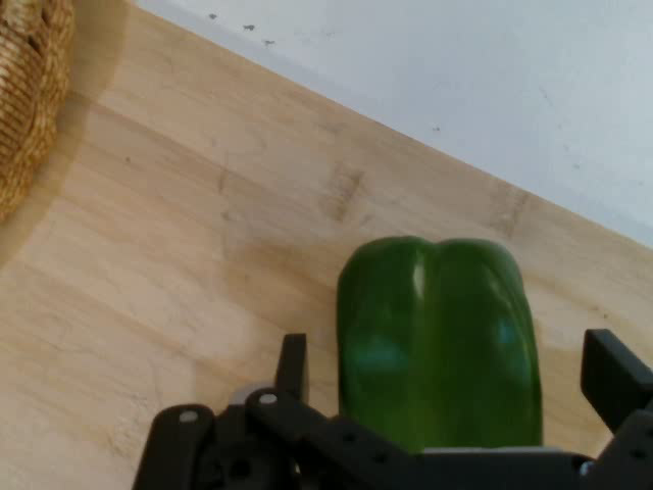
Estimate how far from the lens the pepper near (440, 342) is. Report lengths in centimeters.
Approximately 18.6 centimetres
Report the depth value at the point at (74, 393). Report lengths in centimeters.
Approximately 24.8 centimetres
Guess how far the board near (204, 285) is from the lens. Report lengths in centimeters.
Approximately 25.0 centimetres
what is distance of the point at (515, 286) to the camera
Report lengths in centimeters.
Approximately 19.8 centimetres
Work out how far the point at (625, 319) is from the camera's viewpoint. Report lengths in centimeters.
Approximately 24.2 centimetres
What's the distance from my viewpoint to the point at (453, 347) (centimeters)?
Approximately 18.6 centimetres
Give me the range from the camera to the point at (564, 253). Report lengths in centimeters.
Approximately 24.7 centimetres
